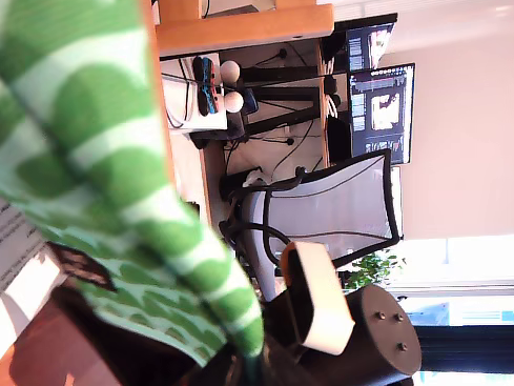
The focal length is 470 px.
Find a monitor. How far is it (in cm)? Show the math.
Position in the image: (381, 99)
Endpoints: (351, 114), (411, 114)
Span in pixels = 411 - 351 = 60 px
Real span ~ 36.1 cm
Depth = focal length * real span / span in pixels = 470 * 36.1 / 60 = 282.8 cm
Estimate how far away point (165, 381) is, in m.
0.27
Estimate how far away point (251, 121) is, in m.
3.11
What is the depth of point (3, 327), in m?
0.25
